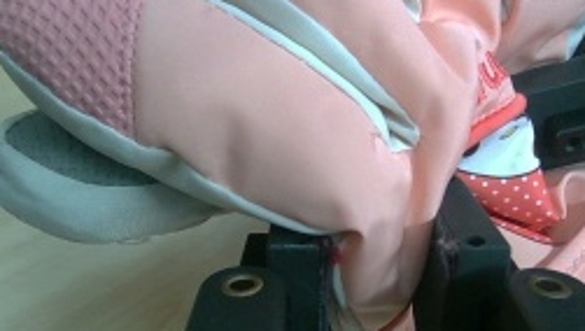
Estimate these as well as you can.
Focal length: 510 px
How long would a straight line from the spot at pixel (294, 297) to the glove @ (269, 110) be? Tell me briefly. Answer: Going straight from the spot at pixel (294, 297) to the glove @ (269, 110) covers 1.2 inches.
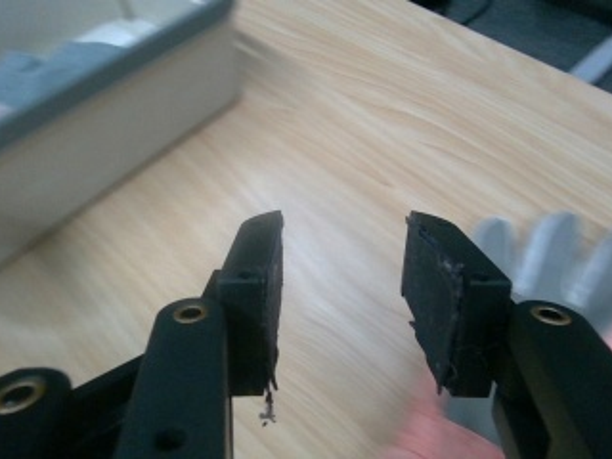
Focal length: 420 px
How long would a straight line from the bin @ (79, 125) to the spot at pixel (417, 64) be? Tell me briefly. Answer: Going straight from the bin @ (79, 125) to the spot at pixel (417, 64) covers 10.3 inches.
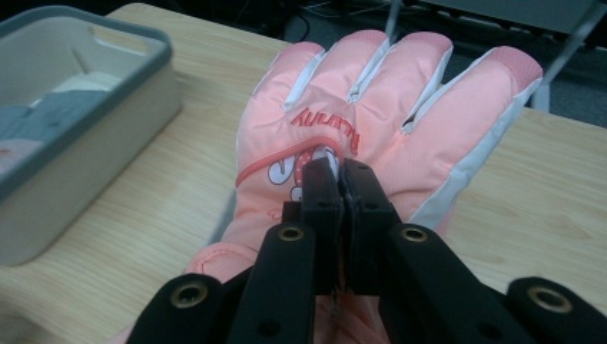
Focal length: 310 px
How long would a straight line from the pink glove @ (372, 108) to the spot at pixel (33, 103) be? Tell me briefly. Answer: Going straight from the pink glove @ (372, 108) to the spot at pixel (33, 103) covers 17.5 inches.
